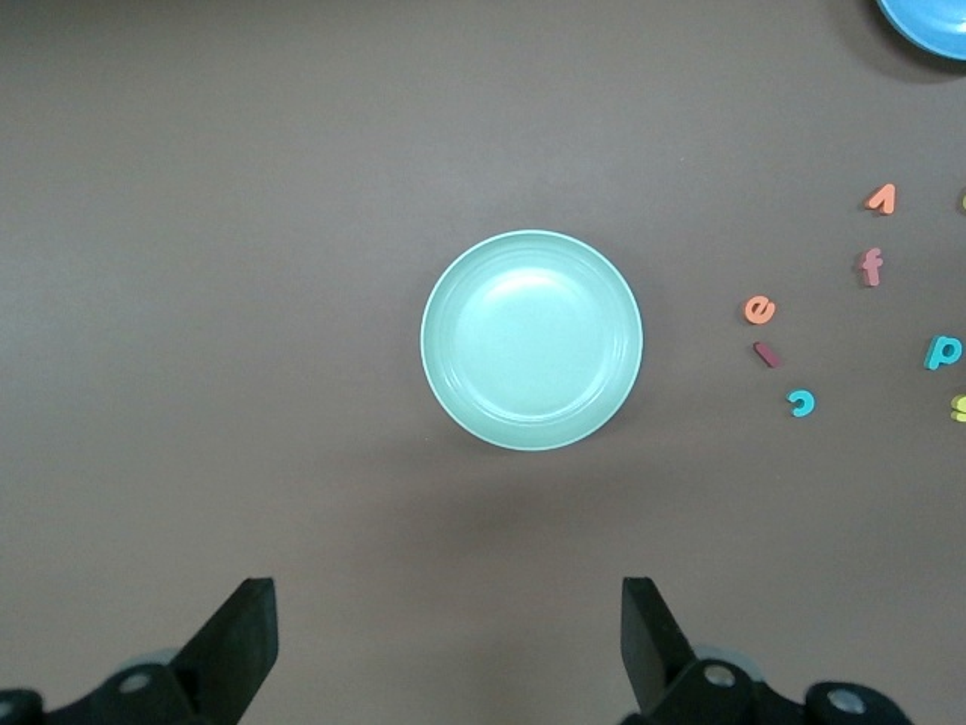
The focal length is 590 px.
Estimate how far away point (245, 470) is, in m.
0.576
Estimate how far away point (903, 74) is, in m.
0.501
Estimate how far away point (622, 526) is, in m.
0.566
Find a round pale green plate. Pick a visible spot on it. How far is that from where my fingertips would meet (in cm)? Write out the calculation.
Where the fingertips would meet: pixel (451, 590), depth ≈ 16.4 cm
Round pale green plate: pixel (532, 340), depth ≈ 53.8 cm
Forward = object depth - fingertip depth = 53.8 - 16.4 = 37.4 cm
Right of the fingertips ≈ 5.1 cm
Down from the fingertips ≈ -8.8 cm
Straight-line distance = √(forward² + right² + down²) = √(37.4² + 5.1² + (-8.8)²) = 38.8 cm
